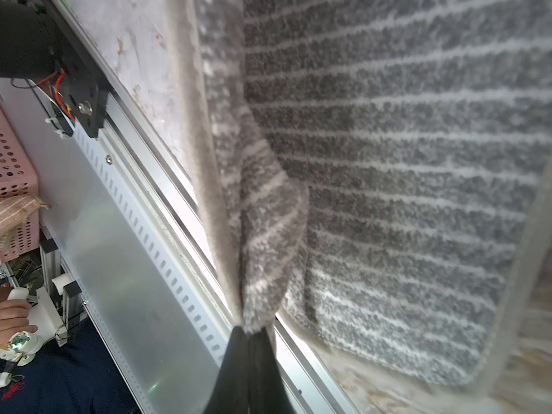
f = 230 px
Input: distance camera the person near x=66, y=376
1: 106 centimetres
2: 28 centimetres
3: 44 centimetres
4: 68 centimetres
Output: 4: 68 centimetres
Input: Which object lies further away from the lens, the point at x=155, y=275 or the control handle near x=18, y=294?
1: the control handle near x=18, y=294
2: the point at x=155, y=275
Output: 1: the control handle near x=18, y=294
Input: So which is further, the point at x=473, y=38 or the point at x=291, y=327?
1: the point at x=473, y=38
2: the point at x=291, y=327
Output: 2: the point at x=291, y=327
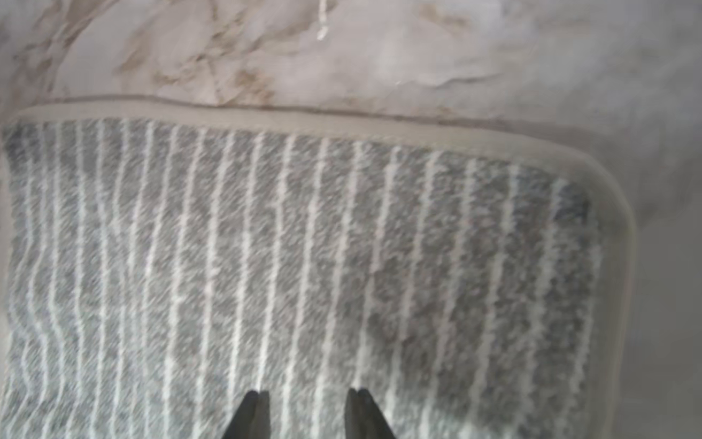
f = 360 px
Input: distance camera the point at x=645, y=264
1: 19 centimetres
2: 6 centimetres
3: 33 centimetres
4: 11 centimetres
Output: 4: 11 centimetres
Input: So which is further, the point at x=692, y=411 or the point at x=33, y=43?
1: the point at x=33, y=43
2: the point at x=692, y=411
Output: 1: the point at x=33, y=43
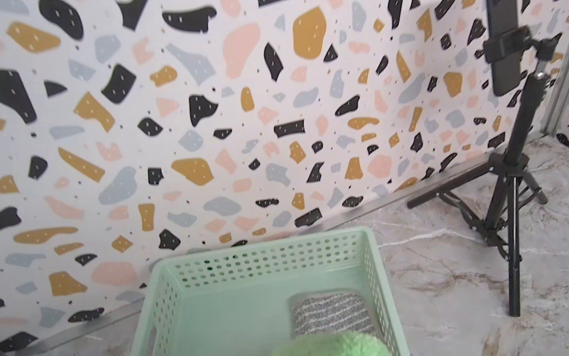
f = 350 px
Input: distance camera the point at x=249, y=138
1: 34 centimetres
2: 56 centimetres
Output: 2: 56 centimetres
Input: So which is further, the pale green basket near x=180, y=313 or the point at x=518, y=275?
1: the point at x=518, y=275
2: the pale green basket near x=180, y=313
Output: 2: the pale green basket near x=180, y=313
